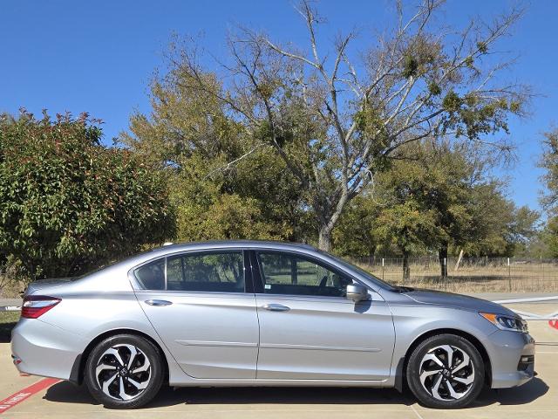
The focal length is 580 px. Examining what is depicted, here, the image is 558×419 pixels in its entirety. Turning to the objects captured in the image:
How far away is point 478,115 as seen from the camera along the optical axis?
20.9 m

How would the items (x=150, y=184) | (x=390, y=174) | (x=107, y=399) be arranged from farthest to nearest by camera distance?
(x=390, y=174)
(x=150, y=184)
(x=107, y=399)

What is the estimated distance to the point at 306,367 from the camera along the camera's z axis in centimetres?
519

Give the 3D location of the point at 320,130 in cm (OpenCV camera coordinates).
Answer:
(164, -312, 2277)

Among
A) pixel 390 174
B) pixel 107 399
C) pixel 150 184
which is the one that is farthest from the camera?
pixel 390 174

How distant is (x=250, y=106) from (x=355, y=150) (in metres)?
4.51

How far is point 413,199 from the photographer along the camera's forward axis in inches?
1259

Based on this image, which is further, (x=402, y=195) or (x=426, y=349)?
(x=402, y=195)

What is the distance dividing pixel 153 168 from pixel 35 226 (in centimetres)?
245

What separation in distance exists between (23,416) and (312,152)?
62.7 ft

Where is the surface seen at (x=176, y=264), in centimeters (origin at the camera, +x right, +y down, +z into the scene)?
(-98, 52, 551)

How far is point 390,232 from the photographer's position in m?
31.8

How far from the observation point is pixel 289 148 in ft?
74.4

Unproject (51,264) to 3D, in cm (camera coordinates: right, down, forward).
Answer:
(-338, 81, 856)

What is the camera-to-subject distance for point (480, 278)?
93.6 feet

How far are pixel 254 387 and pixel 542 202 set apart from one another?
3270 centimetres

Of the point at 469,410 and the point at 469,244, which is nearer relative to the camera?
the point at 469,410

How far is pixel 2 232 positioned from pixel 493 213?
3475cm

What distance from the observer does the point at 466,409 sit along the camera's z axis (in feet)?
17.3

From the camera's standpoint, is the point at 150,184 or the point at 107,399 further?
the point at 150,184

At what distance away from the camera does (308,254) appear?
5543 mm

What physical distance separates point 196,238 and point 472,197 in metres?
18.4

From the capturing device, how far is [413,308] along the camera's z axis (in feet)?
17.3
